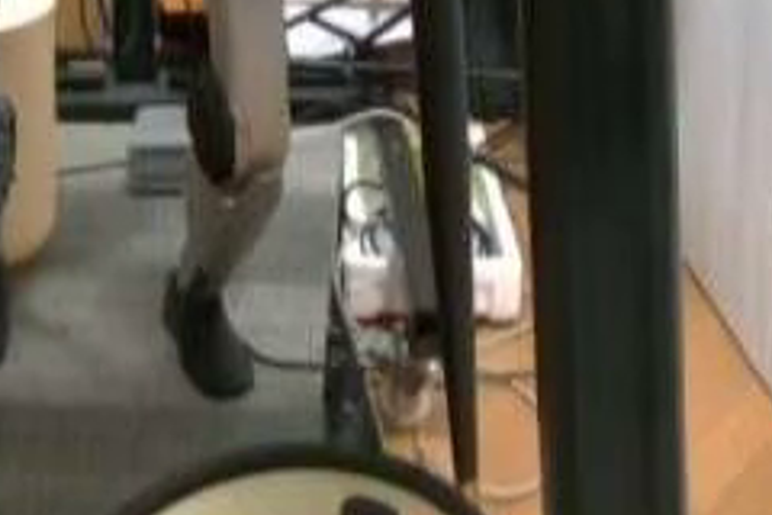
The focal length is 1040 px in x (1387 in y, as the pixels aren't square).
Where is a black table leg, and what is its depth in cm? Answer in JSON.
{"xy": [612, 307], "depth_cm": 32.6}
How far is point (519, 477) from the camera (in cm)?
129.8
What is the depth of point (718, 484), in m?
1.30
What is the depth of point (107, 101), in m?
1.97
